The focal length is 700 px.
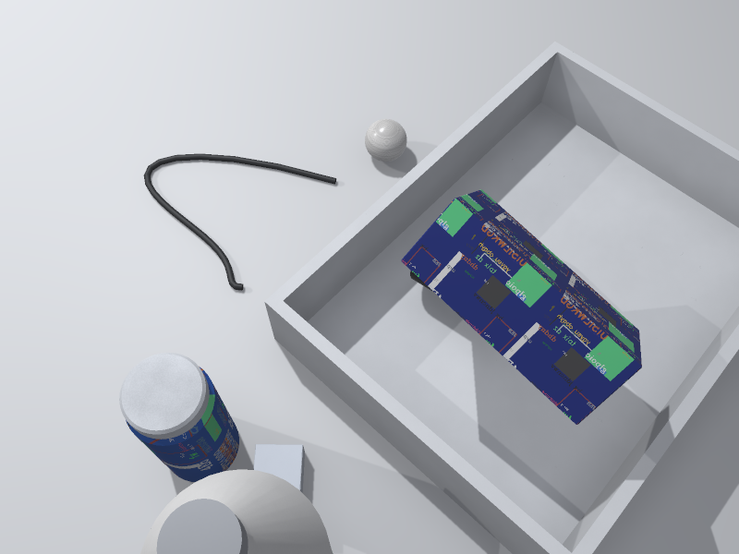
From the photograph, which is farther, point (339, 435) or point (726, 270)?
point (726, 270)

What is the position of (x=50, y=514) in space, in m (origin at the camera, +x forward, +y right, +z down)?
(0.548, -0.252, 0.187)

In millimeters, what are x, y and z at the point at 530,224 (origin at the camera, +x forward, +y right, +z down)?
(680, 158, -51)

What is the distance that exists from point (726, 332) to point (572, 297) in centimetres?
19.7

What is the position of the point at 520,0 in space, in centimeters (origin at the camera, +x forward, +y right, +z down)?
(83.8, 18.2, -33.3)

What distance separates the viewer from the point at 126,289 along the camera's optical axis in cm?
64.4

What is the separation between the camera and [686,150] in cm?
66.3

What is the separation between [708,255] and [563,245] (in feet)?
0.450

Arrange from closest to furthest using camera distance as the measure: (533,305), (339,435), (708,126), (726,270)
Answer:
(533,305), (339,435), (726,270), (708,126)

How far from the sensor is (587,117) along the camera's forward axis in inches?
28.50

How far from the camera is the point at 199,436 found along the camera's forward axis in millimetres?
470

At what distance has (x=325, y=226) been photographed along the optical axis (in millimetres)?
680

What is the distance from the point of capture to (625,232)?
67.7 centimetres

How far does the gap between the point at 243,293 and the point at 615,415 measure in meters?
0.345

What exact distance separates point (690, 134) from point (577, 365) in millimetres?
311

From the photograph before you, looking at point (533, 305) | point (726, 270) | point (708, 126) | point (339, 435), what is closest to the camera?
point (533, 305)

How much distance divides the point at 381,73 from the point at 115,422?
0.460 meters

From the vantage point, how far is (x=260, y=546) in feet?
0.900

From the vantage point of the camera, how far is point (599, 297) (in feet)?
1.743

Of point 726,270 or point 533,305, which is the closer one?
point 533,305

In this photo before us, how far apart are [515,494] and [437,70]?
46.6 cm

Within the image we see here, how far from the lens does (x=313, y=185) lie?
0.704 m
